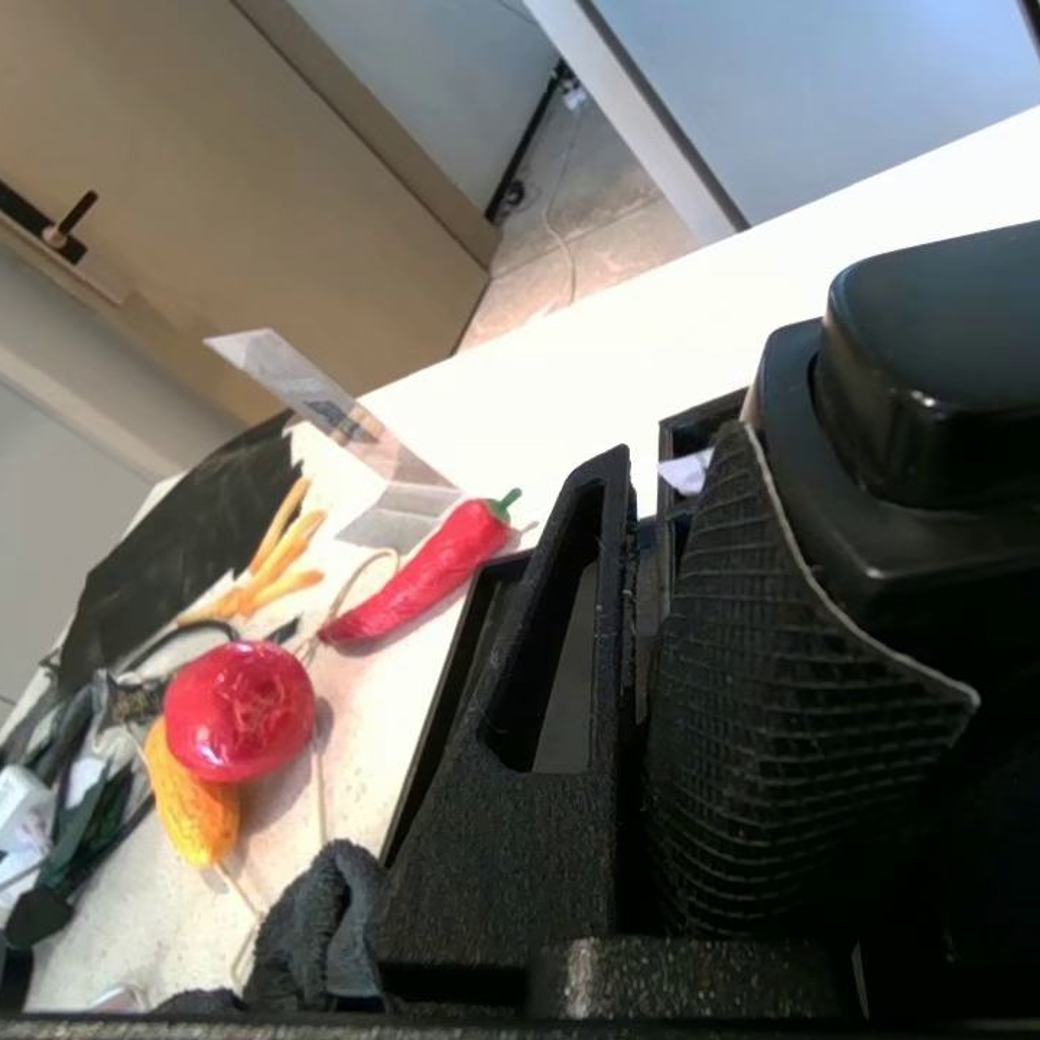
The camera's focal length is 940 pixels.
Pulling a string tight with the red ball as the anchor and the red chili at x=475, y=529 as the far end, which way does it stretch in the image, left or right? Right.
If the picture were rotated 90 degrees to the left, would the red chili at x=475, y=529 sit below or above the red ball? Above.
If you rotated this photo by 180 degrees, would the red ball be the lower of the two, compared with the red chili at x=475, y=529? No.
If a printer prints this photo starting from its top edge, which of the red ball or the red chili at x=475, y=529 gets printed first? The red chili.
